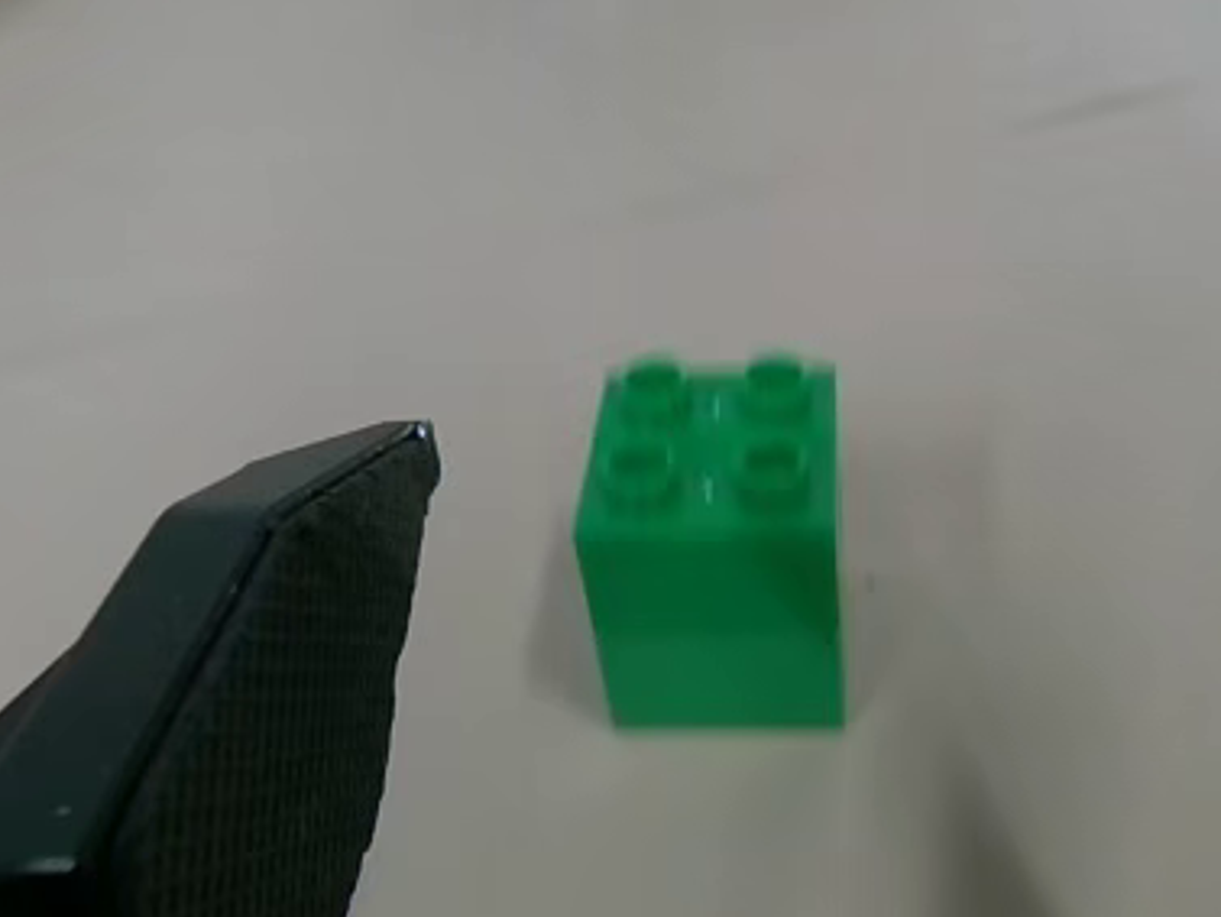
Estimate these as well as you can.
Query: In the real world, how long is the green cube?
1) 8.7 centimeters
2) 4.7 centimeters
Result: 2
